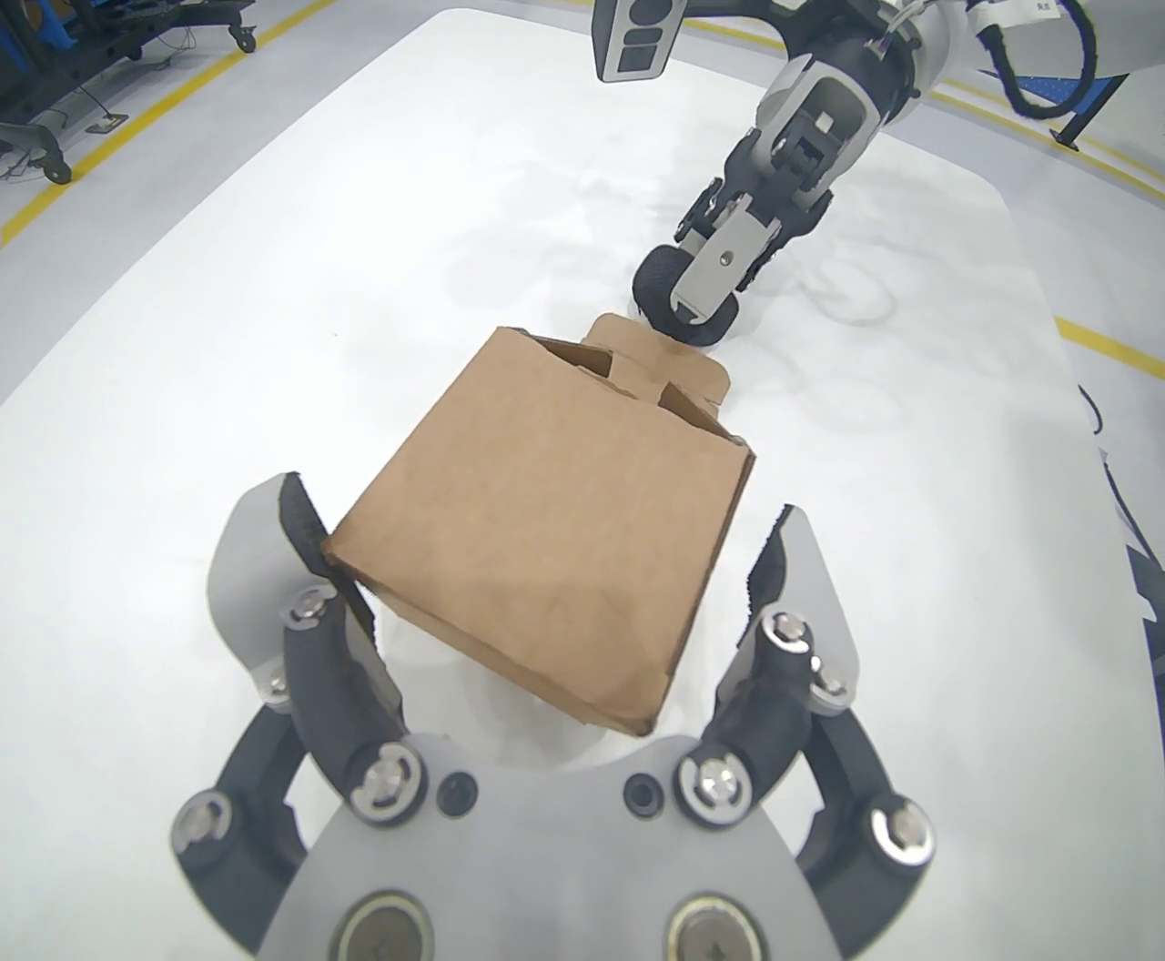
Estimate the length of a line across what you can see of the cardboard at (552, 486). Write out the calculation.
Actual span ≈ 8.1 cm
Edges: (427, 414), (707, 575)
Apparent span = √((707 - 427)² + (575 - 414)²) = 323 px
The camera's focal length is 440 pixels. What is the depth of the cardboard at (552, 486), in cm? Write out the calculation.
Depth = focal length × actual span / apparent span = 440 × 8.1 / 323 = 11.0 cm
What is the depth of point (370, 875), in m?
0.049
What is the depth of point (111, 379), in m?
0.196
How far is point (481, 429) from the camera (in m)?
0.113
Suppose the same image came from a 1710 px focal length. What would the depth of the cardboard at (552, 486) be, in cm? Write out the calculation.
Depth = focal length × actual span / apparent span = 1710 × 8.1 / 323 = 42.9 cm
